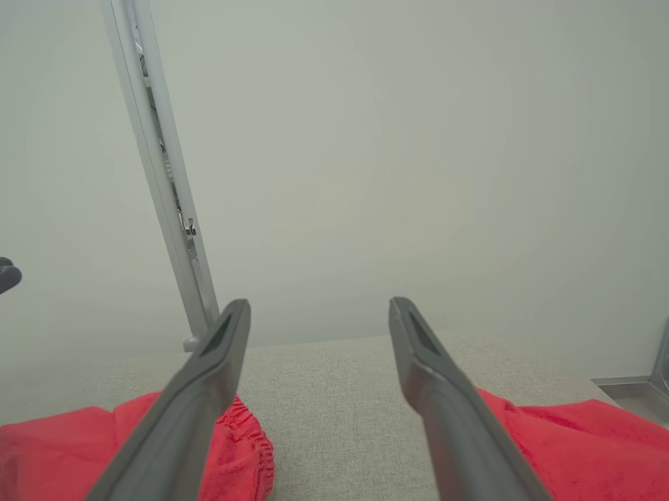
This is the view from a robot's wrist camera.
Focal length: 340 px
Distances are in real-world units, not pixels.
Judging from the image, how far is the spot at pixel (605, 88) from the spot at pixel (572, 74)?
2.3 inches
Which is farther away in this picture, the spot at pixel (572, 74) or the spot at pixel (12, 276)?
the spot at pixel (572, 74)
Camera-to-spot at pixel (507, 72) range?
22.3 inches
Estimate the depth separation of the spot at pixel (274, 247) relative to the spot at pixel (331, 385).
12.2 inches
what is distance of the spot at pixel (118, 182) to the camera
24.0 inches
